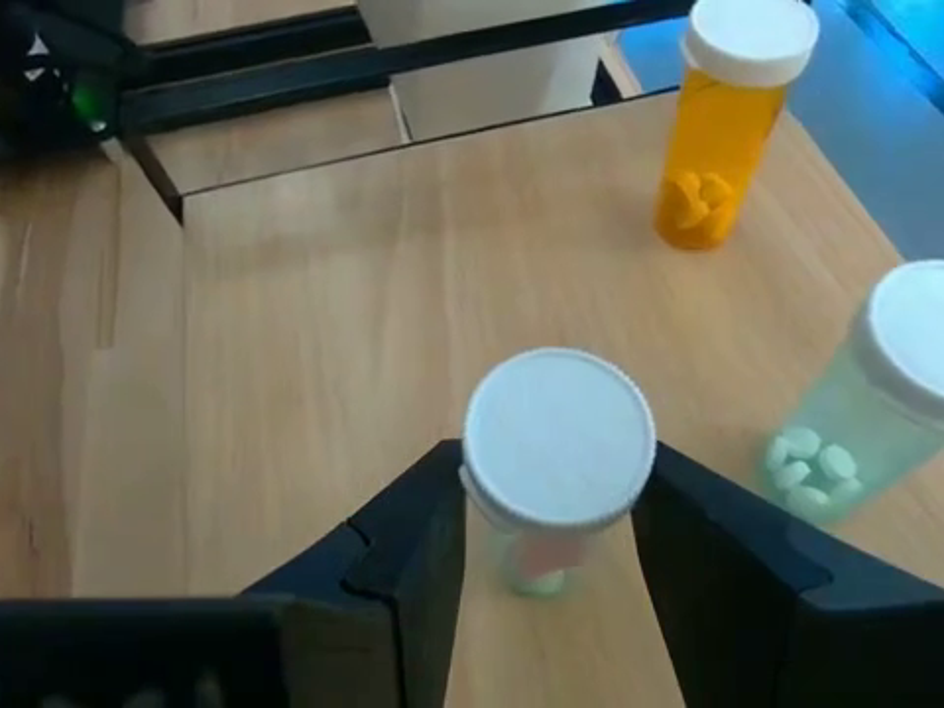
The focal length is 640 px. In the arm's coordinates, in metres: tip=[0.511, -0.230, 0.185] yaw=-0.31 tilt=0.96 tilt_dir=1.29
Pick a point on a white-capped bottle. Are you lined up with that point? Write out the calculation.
White-capped bottle: pixel (557, 441)
Going straight down, the gripper lands at: (558, 462)
Offset right in the image ~ -0.001 m
Offset up in the image ~ -0.007 m, after correcting for the viewing angle (in raw pixels, the point is above the landing spot)
Image right, in the arm's axes = (cos(yaw), sin(yaw)) = (cos(-0.31), sin(-0.31)) = (0.952, -0.305)
Image up, in the arm's axes = (-sin(yaw), cos(yaw)) = (0.305, 0.952)
Move = offset right * image right + offset up * image up = -0.001 * (0.952, -0.305) + (-0.007) * (0.305, 0.952) = (-0.003, -0.006) m
New position = tip + move = (0.511, -0.230) + (-0.003, -0.006) = (0.508, -0.236) m
Distance to move = sqrt((-0.003)**2 + (-0.006)**2) = 0.007 m
Lined up (within 0.02 m)? 0.007 < 0.02, so yes
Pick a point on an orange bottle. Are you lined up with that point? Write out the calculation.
Orange bottle: pixel (716, 120)
Going straight down, the gripper lands at: (558, 462)
Offset right in the image ~ 0.040 m
Offset up in the image ~ 0.080 m
Image right, in the arm's axes = (cos(yaw), sin(yaw)) = (cos(-0.31), sin(-0.31)) = (0.952, -0.305)
Image up, in the arm's axes = (-sin(yaw), cos(yaw)) = (0.305, 0.952)
Move = offset right * image right + offset up * image up = 0.040 * (0.952, -0.305) + 0.080 * (0.305, 0.952) = (0.062, 0.064) m
New position = tip + move = (0.511, -0.230) + (0.062, 0.064) = (0.573, -0.166) m
Distance to move = sqrt(0.062**2 + 0.064**2) = 0.089 m
Lined up (within 0.02 m)? 0.089 >= 0.02, so no
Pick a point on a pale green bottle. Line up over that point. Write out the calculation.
Pale green bottle: pixel (893, 400)
Going straight down, the gripper lands at: (558, 462)
Offset right in the image ~ 0.046 m
Offset up in the image ~ 0.000 m
Image right, in the arm's axes = (cos(yaw), sin(yaw)) = (cos(-0.31), sin(-0.31)) = (0.952, -0.305)
Image up, in the arm's axes = (-sin(yaw), cos(yaw)) = (0.305, 0.952)
Move = offset right * image right + offset up * image up = 0.046 * (0.952, -0.305) + 0.000 * (0.305, 0.952) = (0.044, -0.014) m
New position = tip + move = (0.511, -0.230) + (0.044, -0.014) = (0.555, -0.244) m
Distance to move = sqrt(0.044**2 + (-0.014)**2) = 0.046 m
Lined up already (within 0.02 m)? 0.046 >= 0.02, so no
